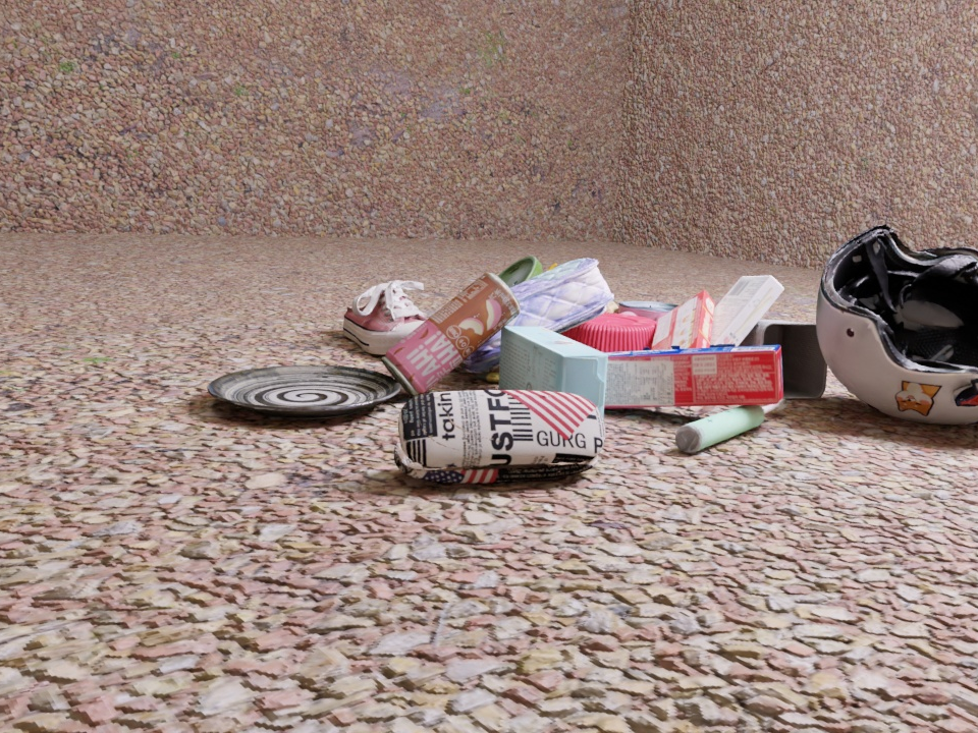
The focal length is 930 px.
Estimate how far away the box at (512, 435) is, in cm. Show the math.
Edge pixels: (398, 435), (604, 435)
Actual size ≈ 16.2 cm
Size in pixels = 604 − 398 = 206 px
Distance = focal length × actual size / size in pixels = 930 × 16.2 / 206 = 73.1 cm
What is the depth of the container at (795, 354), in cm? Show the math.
Edge pixels: (741, 345), (819, 345)
Actual size ≈ 9.4 cm
Size in pixels = 819 − 741 = 78 px
Distance = focal length × actual size / size in pixels = 930 × 9.4 / 78 = 112.1 cm
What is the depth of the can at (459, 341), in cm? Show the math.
Edge pixels: (397, 379), (509, 288)
Actual size ≈ 15.1 cm
Size in pixels = √((509 − 397)² + (379 − 288)²) = 144 px
Distance = focal length × actual size / size in pixels = 930 × 15.1 / 144 = 97.5 cm
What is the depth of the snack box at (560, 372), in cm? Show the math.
Edge pixels: (501, 352), (607, 382)
Actual size ≈ 11.2 cm
Size in pixels = √((607 − 501)² + (382 − 352)²) = 110 px
Distance = focal length × actual size / size in pixels = 930 × 11.2 / 110 = 94.7 cm
